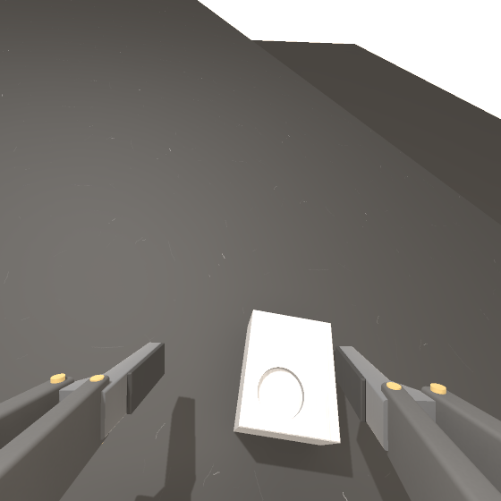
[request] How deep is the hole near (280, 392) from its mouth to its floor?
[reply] about 0.004 m
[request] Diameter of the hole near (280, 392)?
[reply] about 0.028 m
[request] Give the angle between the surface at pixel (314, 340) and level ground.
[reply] about 0 degrees
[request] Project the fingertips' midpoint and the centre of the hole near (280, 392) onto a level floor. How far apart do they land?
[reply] about 0.024 m
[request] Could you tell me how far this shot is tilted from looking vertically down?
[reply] about 39 degrees
